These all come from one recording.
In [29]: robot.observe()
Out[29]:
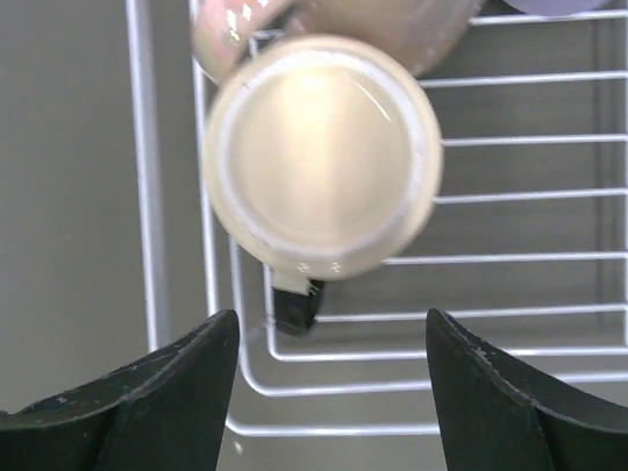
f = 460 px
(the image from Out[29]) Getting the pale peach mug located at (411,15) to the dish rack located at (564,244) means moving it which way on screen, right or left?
right
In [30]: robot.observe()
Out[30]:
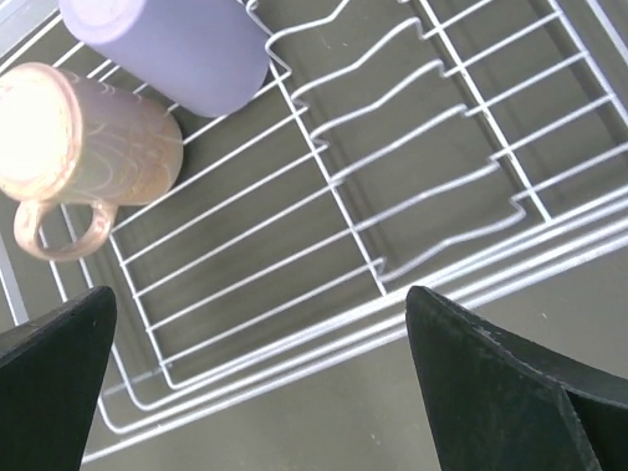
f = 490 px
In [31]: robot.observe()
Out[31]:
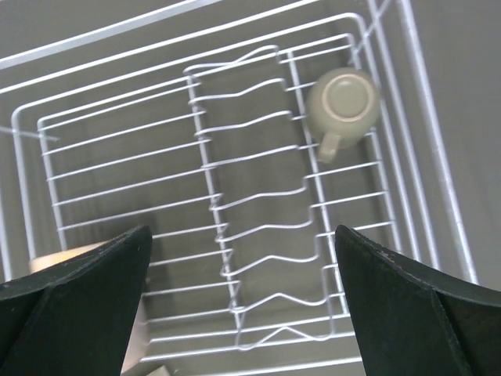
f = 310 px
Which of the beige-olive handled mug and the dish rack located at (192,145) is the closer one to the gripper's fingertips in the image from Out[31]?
the beige-olive handled mug
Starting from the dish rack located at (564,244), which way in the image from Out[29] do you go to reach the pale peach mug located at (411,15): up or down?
up
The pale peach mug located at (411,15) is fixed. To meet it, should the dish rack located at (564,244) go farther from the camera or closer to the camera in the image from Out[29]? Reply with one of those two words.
closer
